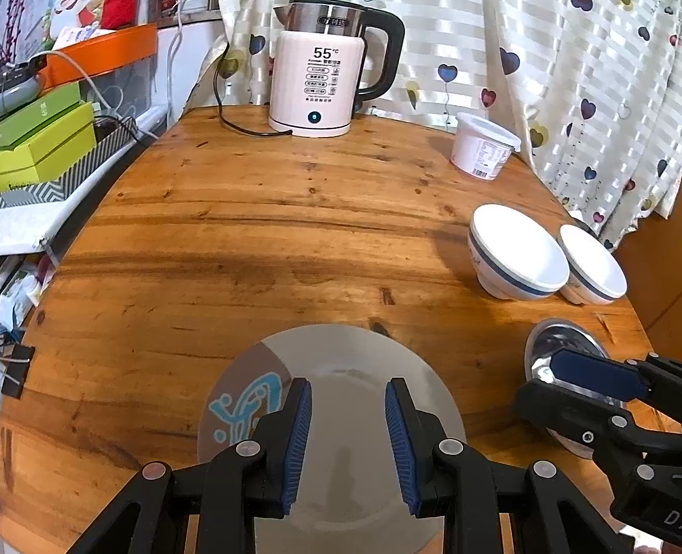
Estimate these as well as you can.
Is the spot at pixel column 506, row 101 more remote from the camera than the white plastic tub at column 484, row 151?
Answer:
Yes
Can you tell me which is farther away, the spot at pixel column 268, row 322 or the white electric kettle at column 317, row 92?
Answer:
The white electric kettle at column 317, row 92
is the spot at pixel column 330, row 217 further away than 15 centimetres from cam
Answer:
Yes
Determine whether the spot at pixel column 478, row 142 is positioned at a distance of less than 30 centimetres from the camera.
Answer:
No
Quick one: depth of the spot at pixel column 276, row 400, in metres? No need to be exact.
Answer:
Roughly 0.17 metres
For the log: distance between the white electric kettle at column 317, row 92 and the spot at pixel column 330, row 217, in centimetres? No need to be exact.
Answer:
Roughly 24 centimetres
